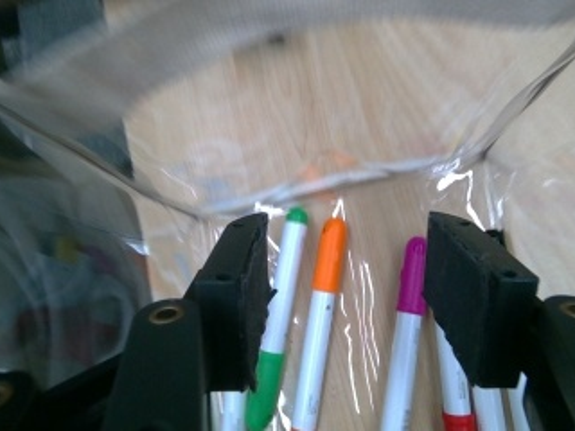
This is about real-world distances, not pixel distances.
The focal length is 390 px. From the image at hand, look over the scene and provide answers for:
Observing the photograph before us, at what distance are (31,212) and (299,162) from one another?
23.2 centimetres

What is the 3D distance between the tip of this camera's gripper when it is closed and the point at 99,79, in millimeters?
82

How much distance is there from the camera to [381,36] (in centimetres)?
28.2

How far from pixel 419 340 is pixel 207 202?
0.166m

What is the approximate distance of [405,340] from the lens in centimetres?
22.0

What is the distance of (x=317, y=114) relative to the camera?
0.911 ft

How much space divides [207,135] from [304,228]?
4.06 inches

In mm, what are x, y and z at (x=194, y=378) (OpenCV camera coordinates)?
(-13, 23, 55)

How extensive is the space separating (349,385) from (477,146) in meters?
0.175

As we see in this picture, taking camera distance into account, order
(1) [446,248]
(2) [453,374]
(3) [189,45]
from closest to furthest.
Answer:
(1) [446,248] < (3) [189,45] < (2) [453,374]

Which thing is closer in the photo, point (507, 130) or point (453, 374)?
point (453, 374)

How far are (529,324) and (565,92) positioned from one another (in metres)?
0.253

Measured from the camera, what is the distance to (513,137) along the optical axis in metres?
0.250

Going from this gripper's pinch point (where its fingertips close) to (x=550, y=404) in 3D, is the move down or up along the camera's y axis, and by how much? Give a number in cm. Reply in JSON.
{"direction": "down", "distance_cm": 2.5}

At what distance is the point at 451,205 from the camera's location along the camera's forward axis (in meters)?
0.247

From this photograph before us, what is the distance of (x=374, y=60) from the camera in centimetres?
27.9

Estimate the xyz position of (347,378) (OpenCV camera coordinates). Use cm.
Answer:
(3.7, 9.9, 23.6)

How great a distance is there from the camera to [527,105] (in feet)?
0.816

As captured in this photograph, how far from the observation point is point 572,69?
0.253m

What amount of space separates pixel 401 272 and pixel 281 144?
0.120 m

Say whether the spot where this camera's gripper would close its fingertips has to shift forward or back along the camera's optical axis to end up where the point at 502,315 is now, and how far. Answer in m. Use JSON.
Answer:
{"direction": "back", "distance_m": 0.043}

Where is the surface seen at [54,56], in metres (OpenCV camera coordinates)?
(-0.060, -0.041, 0.104)

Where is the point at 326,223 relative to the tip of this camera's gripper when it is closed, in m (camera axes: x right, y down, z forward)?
(0.008, -0.001, 0.136)

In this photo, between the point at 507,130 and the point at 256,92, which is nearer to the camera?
the point at 507,130

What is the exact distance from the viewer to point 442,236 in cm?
9.1

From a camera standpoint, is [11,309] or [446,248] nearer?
[446,248]

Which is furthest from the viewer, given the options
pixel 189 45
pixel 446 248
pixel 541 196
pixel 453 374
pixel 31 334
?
pixel 31 334
